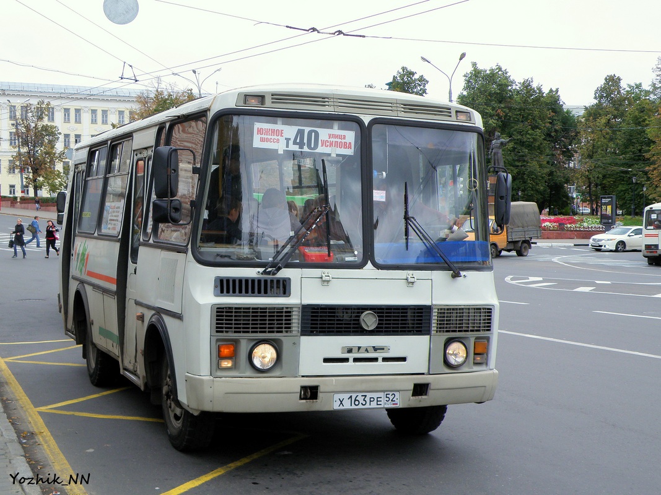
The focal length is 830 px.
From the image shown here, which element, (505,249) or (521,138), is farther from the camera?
(521,138)

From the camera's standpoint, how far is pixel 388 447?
6387 millimetres

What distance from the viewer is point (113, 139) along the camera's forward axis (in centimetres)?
840

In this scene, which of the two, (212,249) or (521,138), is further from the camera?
(521,138)

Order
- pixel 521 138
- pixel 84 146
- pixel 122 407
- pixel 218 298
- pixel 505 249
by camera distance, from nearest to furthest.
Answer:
pixel 218 298 < pixel 122 407 < pixel 84 146 < pixel 505 249 < pixel 521 138

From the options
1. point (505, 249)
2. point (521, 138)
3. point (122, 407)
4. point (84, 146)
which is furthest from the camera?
point (521, 138)

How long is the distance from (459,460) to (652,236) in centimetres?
3126

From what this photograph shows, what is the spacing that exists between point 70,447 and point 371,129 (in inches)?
131

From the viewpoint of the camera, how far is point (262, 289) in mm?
5461

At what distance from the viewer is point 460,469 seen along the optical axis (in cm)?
577

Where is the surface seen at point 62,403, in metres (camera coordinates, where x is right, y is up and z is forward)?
(-2.59, -1.51, 7.96)

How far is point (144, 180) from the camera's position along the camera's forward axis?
280 inches

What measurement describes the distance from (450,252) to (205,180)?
1.81 m

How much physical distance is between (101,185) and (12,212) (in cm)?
7196

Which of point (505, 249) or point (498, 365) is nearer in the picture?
point (498, 365)

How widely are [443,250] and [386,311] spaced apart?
2.10 feet

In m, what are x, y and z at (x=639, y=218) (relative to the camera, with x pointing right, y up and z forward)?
(27.25, 2.54, 72.94)

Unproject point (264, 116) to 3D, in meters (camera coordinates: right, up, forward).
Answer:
(-0.45, 0.91, 5.68)

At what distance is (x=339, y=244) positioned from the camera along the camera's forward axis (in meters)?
5.69

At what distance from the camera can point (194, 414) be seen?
578cm

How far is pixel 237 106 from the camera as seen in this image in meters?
5.64

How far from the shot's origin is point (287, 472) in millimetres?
5648

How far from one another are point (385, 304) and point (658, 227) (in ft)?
105
